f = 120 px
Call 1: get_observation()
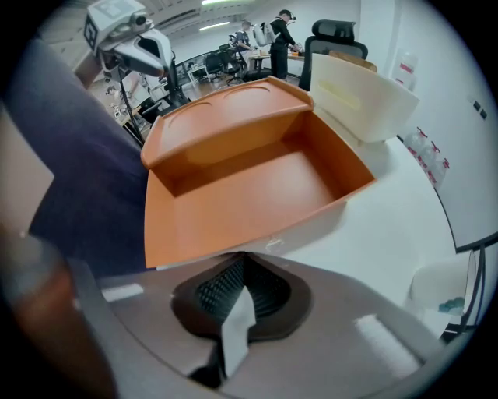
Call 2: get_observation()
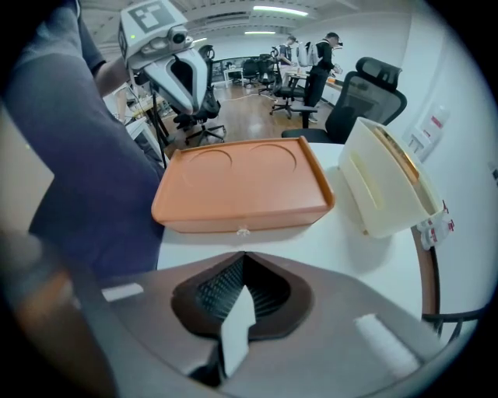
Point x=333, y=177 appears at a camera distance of 23.9 cm.
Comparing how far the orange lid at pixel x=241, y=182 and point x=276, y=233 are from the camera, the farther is point x=276, y=233.
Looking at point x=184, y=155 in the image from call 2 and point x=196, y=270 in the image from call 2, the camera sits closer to point x=196, y=270 in the image from call 2.
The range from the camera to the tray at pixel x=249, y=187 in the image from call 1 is 15.7 cm.
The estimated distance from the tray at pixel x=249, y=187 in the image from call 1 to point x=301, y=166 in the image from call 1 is 8.1 cm.
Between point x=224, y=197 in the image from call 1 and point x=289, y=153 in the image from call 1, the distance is 11.7 cm.
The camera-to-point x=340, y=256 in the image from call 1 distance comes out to 10.6 cm.
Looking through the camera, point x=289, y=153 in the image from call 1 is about 17.0 cm away.
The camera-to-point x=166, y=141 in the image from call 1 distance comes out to 13.7 cm.
